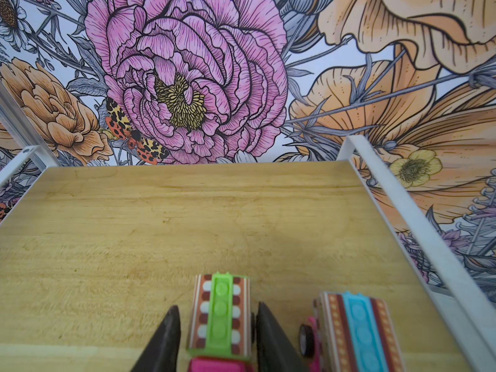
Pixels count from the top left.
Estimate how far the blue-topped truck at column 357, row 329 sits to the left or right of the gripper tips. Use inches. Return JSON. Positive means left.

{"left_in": -2.1}

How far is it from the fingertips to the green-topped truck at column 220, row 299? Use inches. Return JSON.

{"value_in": 0.5}

